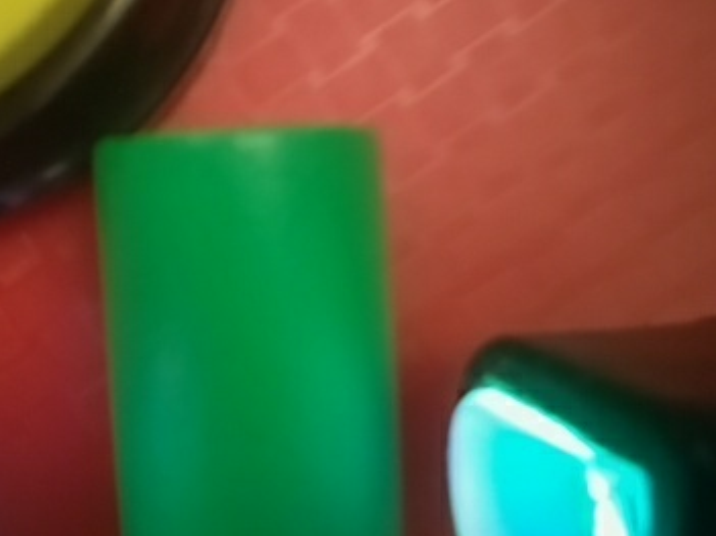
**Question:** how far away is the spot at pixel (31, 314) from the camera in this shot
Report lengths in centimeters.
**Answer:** About 9.3 cm

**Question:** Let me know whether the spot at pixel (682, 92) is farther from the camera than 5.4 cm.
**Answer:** Yes

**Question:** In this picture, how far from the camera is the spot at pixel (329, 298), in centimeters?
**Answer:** About 7.6 cm

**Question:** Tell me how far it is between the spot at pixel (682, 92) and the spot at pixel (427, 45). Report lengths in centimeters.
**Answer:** About 4.1 cm

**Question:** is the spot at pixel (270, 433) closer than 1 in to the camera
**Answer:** No

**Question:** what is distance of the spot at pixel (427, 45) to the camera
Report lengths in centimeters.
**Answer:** About 10.3 cm

